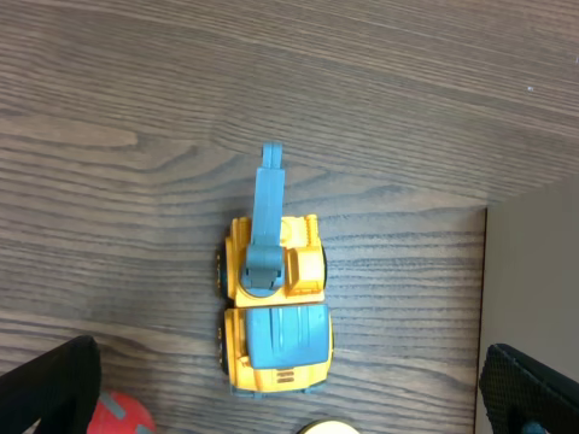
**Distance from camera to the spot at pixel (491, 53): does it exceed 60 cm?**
no

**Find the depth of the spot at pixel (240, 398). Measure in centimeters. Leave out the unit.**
23.6

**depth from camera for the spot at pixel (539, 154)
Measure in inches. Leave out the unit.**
12.5

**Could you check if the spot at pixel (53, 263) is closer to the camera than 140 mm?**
no

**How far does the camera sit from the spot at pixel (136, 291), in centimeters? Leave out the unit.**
24.1

